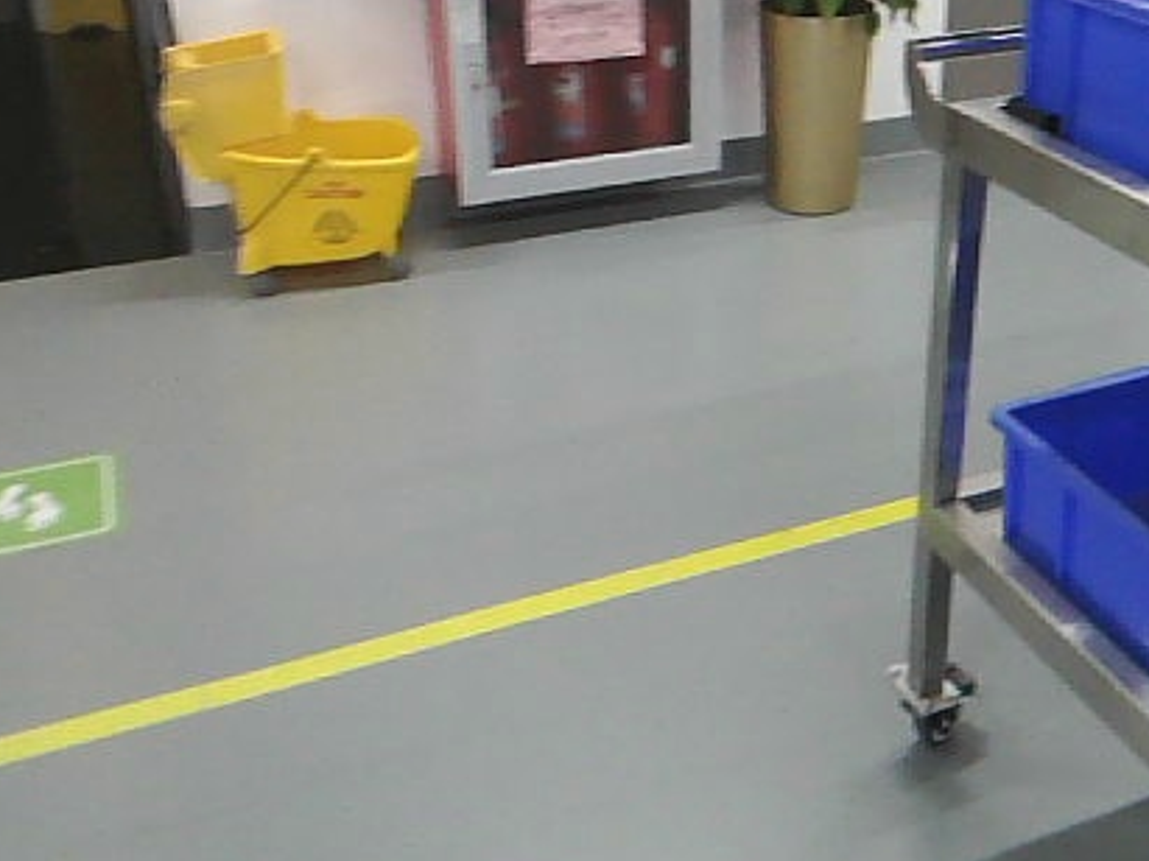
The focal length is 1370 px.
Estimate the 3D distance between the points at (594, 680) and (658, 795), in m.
0.252
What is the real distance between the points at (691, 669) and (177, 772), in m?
0.696
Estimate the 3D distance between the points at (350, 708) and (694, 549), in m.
0.607
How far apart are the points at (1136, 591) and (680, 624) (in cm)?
85.5
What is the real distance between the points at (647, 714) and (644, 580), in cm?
30.1
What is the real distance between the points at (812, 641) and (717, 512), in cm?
35.9
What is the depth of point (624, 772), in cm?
179.9
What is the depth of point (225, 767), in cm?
187.2
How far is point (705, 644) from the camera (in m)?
2.018
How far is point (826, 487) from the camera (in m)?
2.478
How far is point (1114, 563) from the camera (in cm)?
142.8
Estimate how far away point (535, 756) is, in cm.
185.0
